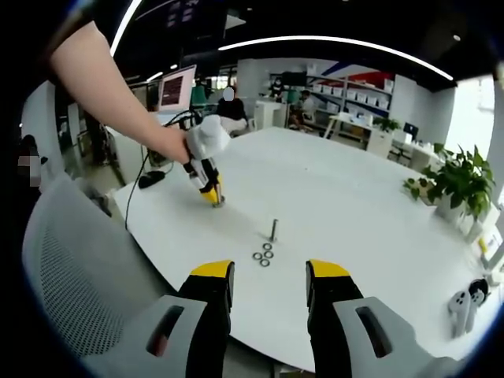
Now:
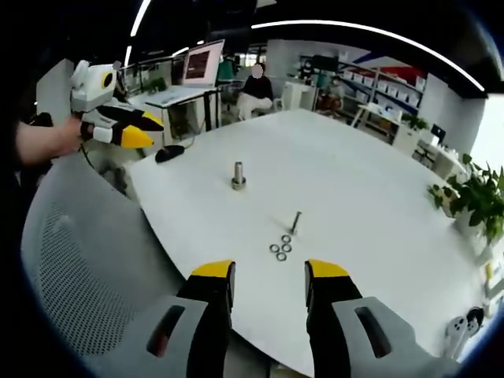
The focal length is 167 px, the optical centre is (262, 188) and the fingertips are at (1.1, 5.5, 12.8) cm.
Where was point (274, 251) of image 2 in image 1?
[257, 258]
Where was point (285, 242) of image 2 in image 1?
[266, 249]
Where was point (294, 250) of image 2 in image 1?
[275, 256]
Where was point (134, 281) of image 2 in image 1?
[127, 296]
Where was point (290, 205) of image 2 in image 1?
[269, 215]
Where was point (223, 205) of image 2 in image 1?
[205, 222]
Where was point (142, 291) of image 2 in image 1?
[136, 303]
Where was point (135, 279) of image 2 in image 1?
[128, 294]
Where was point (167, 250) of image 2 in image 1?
[155, 265]
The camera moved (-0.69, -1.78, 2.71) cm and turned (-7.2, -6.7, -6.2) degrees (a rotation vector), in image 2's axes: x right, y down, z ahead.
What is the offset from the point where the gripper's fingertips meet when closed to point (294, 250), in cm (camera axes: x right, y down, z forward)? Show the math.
In image 1: (275, 256)
Lens distortion: small
Without the rotation = (275, 256) rotated by (7.2, 6.7, 6.2) degrees = (288, 235)
Disparity in y = 235 - 250 = -15 px
Pixels from centre = 235 - 188 = 47 px
Depth = (focal length * move down - pixels from centre * move ahead) / disparity = (167 * (-1.78) - 47 * 2.71) / (-15) = (-297.26 - 127.37) / (-15) = -424.63 / (-15) = 28.3 cm
Right of the camera ~ 5.6 cm
Down from the camera ~ 11.2 cm
Offset = (right, down, depth) - fingertips = (5.6, 11.2, 28.3) - (1.1, 5.5, 12.8) = (4.5, 5.7, 15.5) cm
Would closing now pinch that exact spot? no
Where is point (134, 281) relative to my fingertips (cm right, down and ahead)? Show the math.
In image 1: (127, 296)
Lens distortion: too large to triangulate
Estimated depth ~ 18.6 cm
Right of the camera ~ -21.9 cm
Down from the camera ~ 15.8 cm
Offset = (right, down, depth) - fingertips = (-21.9, 15.8, 18.6) - (1.1, 5.5, 12.8) = (-23.0, 10.3, 5.8) cm
Would closing now pinch that exact spot? no
